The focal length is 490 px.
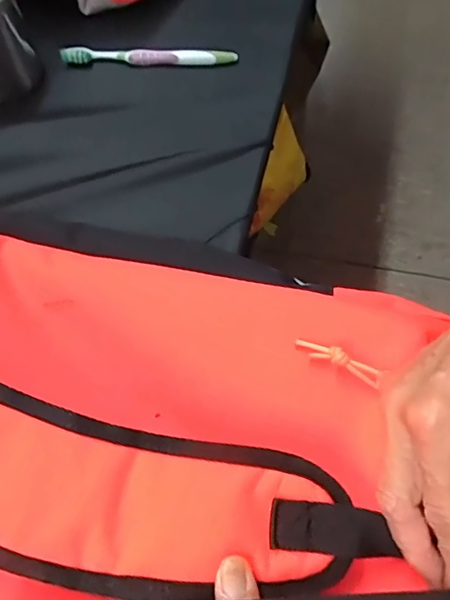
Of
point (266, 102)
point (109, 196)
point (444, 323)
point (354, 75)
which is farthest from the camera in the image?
point (354, 75)

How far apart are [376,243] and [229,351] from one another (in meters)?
1.075

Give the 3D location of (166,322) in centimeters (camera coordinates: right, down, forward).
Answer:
(-4.1, 1.6, 35.1)

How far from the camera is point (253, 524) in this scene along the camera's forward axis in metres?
0.256

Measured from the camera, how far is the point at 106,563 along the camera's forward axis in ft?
0.798

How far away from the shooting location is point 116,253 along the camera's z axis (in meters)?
0.382

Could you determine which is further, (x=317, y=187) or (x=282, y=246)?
(x=317, y=187)

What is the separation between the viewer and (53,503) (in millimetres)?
249

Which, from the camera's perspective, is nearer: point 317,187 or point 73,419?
point 73,419

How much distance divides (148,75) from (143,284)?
0.282 meters

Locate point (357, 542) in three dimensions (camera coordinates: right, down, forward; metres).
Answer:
(0.068, 0.125, 0.253)

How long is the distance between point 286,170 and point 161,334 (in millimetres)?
499

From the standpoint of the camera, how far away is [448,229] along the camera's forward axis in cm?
135.0

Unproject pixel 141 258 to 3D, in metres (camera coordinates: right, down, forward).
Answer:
(-0.064, -0.032, 0.379)

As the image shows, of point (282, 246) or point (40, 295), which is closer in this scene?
point (40, 295)

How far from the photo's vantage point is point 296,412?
1.047ft

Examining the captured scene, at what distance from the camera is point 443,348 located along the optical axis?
0.254 meters

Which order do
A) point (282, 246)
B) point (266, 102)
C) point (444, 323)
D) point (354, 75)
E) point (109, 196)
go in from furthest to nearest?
point (354, 75) → point (282, 246) → point (266, 102) → point (109, 196) → point (444, 323)

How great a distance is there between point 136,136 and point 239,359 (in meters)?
0.301

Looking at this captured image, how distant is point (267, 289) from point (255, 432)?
3.84 inches

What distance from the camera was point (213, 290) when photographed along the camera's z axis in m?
0.353

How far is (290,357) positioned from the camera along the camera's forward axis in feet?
1.074

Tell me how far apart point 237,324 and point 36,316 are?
0.147 m
